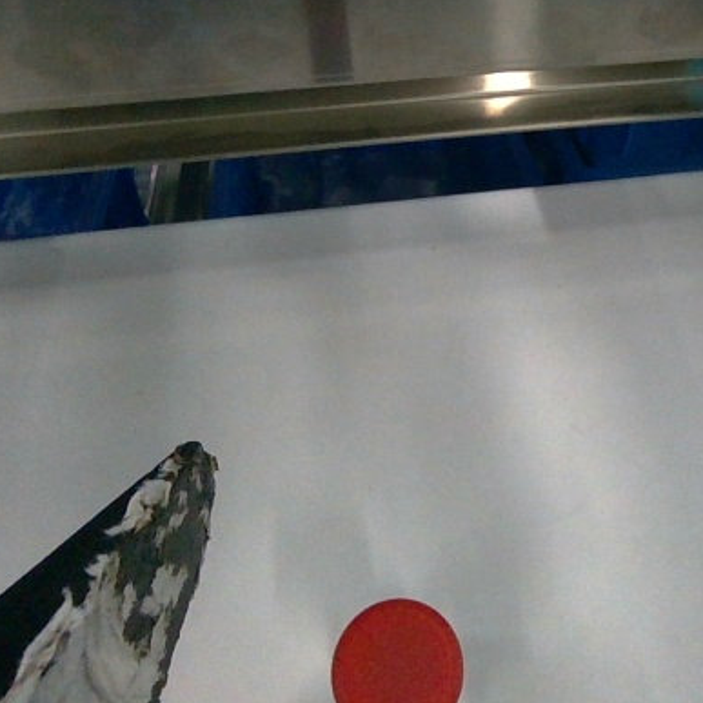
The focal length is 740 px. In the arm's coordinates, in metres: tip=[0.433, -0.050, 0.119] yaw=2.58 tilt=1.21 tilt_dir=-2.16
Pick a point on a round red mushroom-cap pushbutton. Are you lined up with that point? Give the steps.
Round red mushroom-cap pushbutton: at (398, 653)
Going straight down, the gripper lands at: (472, 679)
Gap right in the image ≈ -0.021 m
Gap up in the image ≈ 0.007 m
Image right, in the arm's axes = (cos(yaw), sin(yaw)) = (cos(2.58), sin(2.58)) = (-0.846, 0.533)
Image up, in the arm's axes = (-sin(yaw), cos(yaw)) = (-0.533, -0.846)
Move = gap right × image right + gap up × image up = -0.021 × (-0.846, 0.533) + 0.007 × (-0.533, -0.846) = (0.014, -0.017) m
Target = tip + move = (0.433, -0.050) + (0.014, -0.017) = (0.447, -0.067) m
Length of the move = √(0.014² + (-0.017)²) = 0.022 m
Lined up (within 0.02 m)? 0.022 ≥ 0.02, so no
